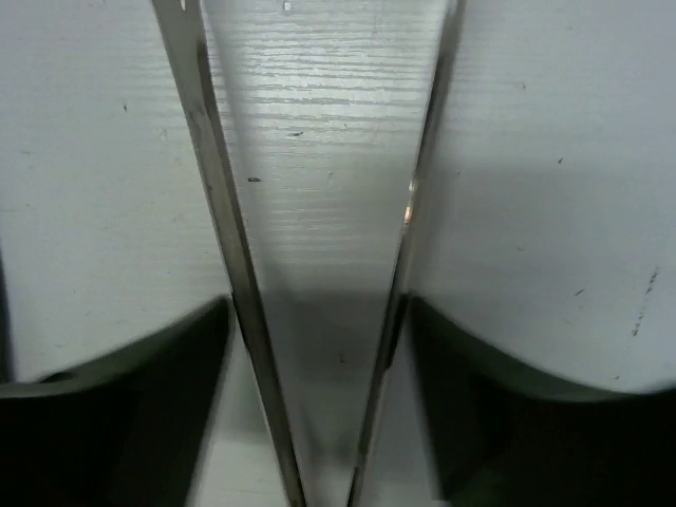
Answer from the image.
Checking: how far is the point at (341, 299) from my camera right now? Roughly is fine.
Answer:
around 15 cm
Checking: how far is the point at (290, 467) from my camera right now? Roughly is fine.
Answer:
around 17 cm
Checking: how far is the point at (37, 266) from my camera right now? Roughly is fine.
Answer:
around 16 cm
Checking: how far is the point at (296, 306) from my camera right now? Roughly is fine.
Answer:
around 15 cm
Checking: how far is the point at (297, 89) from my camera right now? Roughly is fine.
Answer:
around 13 cm
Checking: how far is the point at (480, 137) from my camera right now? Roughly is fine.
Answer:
around 13 cm
